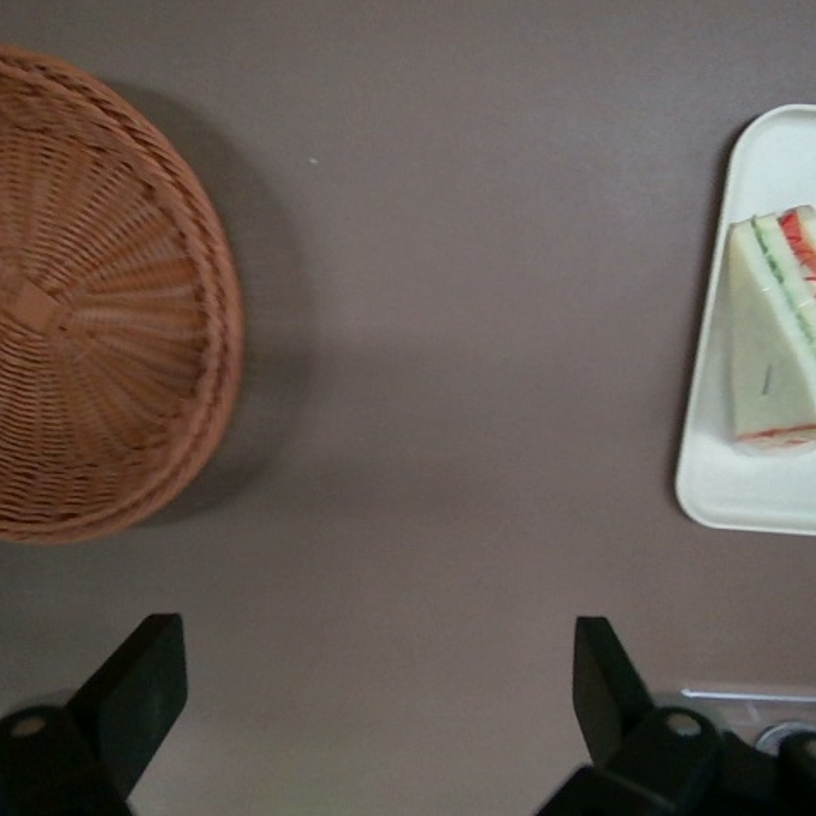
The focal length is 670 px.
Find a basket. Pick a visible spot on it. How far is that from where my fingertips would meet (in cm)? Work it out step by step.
Where the fingertips would meet: at (384, 626), depth ≈ 16.3 cm
Basket: at (62, 310), depth ≈ 42.4 cm
Forward = object depth − fingertip depth = 42.4 − 16.3 = 26.1 cm
Right of the fingertips ≈ -22.6 cm
Down from the fingertips ≈ -11.9 cm
Distance = √(forward² + right² + down²) = √(26.1² + (-22.6)² + (-11.9)²) = 36.5 cm
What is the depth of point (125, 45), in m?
0.398
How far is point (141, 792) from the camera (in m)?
0.544
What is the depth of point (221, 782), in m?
0.537
